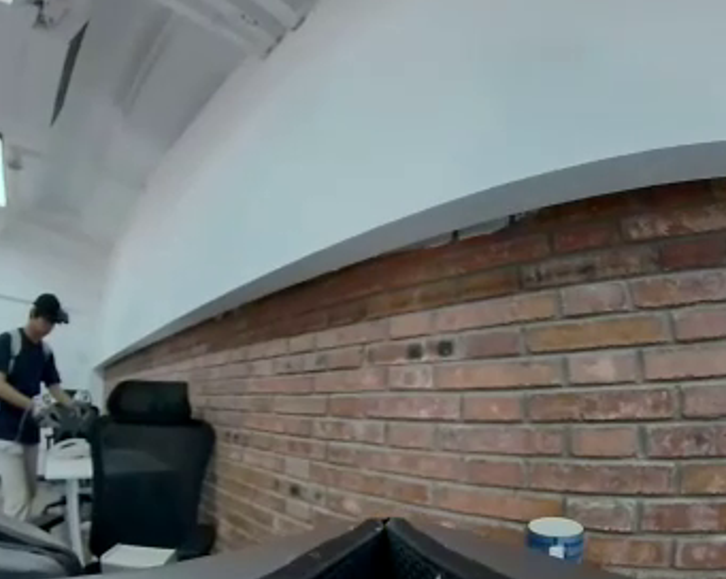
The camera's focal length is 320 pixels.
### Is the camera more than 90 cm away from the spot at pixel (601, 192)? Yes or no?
No

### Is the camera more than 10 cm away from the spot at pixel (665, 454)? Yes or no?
Yes

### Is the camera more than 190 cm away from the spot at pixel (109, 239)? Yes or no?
Yes

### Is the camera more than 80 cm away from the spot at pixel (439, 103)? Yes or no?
No

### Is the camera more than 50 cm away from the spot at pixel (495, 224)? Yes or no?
Yes

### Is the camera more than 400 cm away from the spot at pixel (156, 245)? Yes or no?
No

